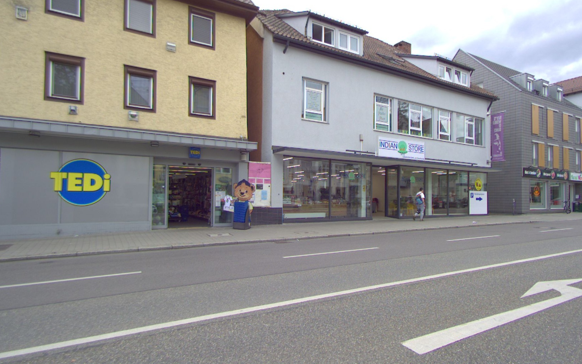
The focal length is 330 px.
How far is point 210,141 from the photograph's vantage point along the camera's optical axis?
12.5m

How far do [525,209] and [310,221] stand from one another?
19.9 metres

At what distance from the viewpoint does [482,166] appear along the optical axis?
70.9ft

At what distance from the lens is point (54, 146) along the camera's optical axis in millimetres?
10828

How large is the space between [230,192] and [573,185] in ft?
108

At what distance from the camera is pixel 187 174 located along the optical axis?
22048mm

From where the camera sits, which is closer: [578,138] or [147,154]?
[147,154]

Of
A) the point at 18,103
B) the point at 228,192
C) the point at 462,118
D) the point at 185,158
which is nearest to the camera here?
the point at 18,103

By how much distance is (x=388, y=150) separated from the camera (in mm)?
16846

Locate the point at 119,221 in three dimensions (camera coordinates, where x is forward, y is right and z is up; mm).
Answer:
(11718, -6004, -1328)

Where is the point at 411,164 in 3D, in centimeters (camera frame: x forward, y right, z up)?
(2036, 742, 103)

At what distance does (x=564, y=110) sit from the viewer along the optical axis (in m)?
28.7

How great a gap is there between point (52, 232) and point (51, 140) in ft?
9.24

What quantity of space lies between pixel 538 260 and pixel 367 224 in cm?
773

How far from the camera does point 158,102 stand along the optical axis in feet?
41.1

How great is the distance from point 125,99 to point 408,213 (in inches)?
557

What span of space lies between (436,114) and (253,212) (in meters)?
13.5

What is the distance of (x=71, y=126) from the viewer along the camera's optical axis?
10363 millimetres

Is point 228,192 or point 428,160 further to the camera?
point 428,160

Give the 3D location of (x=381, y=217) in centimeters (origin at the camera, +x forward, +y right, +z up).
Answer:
(1737, 478, -181)

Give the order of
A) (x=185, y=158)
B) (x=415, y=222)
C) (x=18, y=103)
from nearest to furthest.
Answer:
(x=18, y=103) < (x=185, y=158) < (x=415, y=222)

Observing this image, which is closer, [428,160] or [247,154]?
[247,154]

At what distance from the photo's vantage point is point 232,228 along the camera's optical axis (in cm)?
1245
